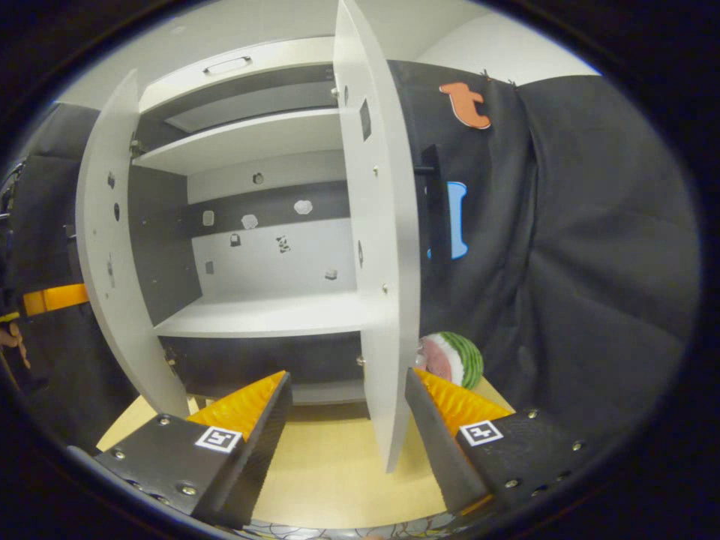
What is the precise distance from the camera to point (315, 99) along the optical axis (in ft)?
1.584

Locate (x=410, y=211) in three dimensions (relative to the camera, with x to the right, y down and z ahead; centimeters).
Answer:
(3.3, -4.2, 14.8)

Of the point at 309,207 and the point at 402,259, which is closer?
the point at 402,259

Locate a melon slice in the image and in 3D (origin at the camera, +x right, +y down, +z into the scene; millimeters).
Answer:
[451,358], at (267, 285, 615)

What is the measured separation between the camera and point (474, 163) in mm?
690

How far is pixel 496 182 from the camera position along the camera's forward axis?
2.315 feet

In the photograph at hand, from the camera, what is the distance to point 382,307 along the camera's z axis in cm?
22.0

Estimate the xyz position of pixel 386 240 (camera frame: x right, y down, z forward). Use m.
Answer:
(0.020, -0.025, 0.177)

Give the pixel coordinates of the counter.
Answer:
(328, 466)

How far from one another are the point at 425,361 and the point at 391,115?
779 mm

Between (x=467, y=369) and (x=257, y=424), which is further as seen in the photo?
(x=467, y=369)

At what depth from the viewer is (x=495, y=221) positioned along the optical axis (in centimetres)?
73.8

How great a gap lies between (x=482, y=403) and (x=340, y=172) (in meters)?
0.628

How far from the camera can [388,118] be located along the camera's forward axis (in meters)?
0.130

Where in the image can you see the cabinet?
[260,187]

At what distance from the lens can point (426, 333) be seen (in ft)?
2.729

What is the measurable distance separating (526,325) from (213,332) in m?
1.073

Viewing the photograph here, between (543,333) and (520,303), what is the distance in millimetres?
177

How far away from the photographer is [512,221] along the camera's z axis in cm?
72.2

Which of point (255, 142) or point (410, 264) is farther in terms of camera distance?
point (255, 142)
